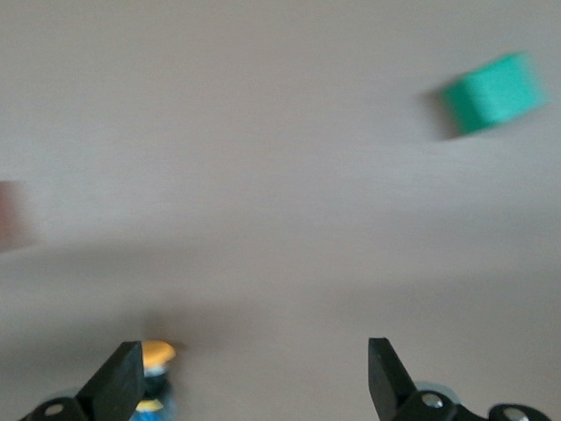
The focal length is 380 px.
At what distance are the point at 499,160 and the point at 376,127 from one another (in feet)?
0.403

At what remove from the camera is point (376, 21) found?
14.06 inches

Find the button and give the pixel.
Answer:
(150,388)

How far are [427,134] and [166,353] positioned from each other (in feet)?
1.037

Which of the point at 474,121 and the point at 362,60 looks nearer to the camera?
the point at 474,121

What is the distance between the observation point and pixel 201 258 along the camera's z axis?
0.357m

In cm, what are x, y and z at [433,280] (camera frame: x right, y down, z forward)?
(14.6, 6.7, 36.4)

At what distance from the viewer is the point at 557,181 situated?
365mm

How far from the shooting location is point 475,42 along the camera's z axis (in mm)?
360

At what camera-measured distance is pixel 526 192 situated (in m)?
0.365

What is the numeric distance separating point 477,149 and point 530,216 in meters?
0.084

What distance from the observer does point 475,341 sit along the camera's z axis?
367 millimetres

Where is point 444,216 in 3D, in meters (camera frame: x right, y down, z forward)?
(0.157, 0.006, 0.363)

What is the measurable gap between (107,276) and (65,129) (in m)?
0.140

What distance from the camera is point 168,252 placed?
0.356 meters

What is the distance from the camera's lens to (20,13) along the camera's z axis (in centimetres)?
34.6

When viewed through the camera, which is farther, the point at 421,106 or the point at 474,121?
the point at 421,106
